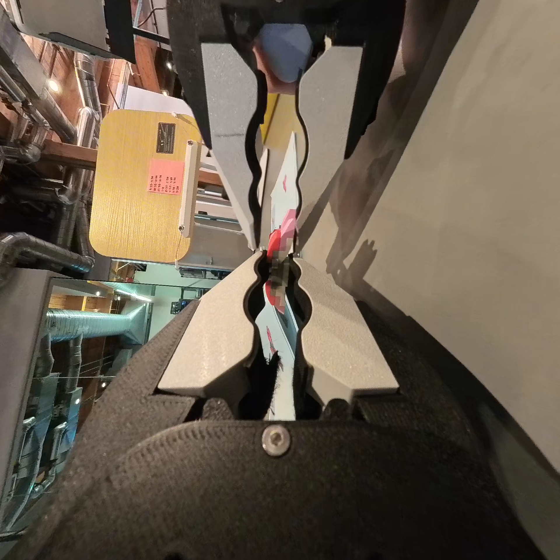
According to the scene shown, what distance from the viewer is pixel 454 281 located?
86mm

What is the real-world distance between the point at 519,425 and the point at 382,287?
7.0 centimetres

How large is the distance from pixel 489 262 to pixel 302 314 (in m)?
0.068

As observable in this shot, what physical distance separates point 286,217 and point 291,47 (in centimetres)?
8.2

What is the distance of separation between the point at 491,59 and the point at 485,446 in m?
0.128

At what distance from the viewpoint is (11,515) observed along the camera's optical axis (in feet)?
8.181

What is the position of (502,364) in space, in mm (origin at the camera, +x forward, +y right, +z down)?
(70, 66, 25)

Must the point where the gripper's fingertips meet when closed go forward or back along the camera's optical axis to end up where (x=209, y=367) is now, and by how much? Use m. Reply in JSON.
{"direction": "back", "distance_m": 0.083}

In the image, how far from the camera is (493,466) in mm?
69

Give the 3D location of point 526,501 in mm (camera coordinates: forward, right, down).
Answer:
(62, 65, 58)

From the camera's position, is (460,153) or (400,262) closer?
(460,153)

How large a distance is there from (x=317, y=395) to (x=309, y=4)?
14.0cm

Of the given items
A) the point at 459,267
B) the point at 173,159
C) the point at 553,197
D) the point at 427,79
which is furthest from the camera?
the point at 173,159

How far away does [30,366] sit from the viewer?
88.73 inches

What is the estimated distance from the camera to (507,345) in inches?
2.72

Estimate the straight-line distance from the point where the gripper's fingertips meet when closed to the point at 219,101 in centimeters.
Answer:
8.5

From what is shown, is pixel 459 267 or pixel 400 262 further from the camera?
pixel 400 262

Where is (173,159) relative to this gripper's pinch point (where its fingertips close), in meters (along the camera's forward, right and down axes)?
(0.387, -0.244, -0.262)

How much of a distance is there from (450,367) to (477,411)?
14 millimetres

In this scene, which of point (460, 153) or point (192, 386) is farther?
point (460, 153)

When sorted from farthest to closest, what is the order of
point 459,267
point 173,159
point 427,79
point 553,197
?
1. point 173,159
2. point 427,79
3. point 459,267
4. point 553,197

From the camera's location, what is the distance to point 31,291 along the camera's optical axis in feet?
7.569

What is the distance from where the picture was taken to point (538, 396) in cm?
6.2

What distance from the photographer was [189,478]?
1.76 inches

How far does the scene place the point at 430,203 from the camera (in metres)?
0.100

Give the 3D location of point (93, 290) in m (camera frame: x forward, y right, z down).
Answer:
(3.331, -2.640, 0.151)

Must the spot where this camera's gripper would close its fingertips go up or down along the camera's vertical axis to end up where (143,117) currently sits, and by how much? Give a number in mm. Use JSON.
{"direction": "up", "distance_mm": 358}
